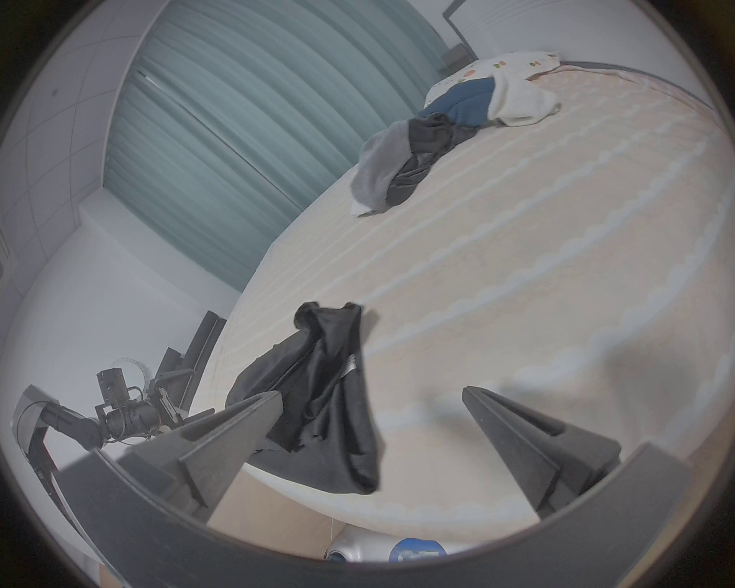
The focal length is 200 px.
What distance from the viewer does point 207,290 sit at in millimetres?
2107

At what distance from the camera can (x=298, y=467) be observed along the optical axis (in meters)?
0.164

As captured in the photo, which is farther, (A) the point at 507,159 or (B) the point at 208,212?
(B) the point at 208,212

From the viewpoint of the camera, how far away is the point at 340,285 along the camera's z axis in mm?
330

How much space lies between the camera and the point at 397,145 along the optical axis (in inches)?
13.14

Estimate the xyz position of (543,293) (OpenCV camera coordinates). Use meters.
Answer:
(0.132, -0.001, 0.119)

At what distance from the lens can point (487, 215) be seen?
7.79 inches

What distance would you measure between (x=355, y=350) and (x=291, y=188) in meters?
1.736

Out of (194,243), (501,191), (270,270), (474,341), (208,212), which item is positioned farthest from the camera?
(194,243)

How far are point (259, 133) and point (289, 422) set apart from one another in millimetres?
1835

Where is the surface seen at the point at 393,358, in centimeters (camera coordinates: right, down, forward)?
(2.5, 6.1, 18.4)

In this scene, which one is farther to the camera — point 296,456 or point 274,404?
point 296,456

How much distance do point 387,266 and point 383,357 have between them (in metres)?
0.130

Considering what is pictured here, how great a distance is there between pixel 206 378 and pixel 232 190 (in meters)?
1.615

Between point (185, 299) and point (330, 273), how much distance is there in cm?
262.6

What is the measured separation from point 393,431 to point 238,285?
2866 millimetres

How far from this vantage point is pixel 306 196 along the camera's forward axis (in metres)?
1.569

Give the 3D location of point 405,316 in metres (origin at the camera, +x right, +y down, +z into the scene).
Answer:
(0.039, 0.023, 0.203)

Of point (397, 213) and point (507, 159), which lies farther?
point (397, 213)

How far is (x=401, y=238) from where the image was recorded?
0.287 metres

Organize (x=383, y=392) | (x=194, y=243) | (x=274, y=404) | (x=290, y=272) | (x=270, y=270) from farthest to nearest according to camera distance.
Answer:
1. (x=194, y=243)
2. (x=270, y=270)
3. (x=290, y=272)
4. (x=383, y=392)
5. (x=274, y=404)

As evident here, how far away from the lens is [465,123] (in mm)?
319

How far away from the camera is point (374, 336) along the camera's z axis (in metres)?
0.216
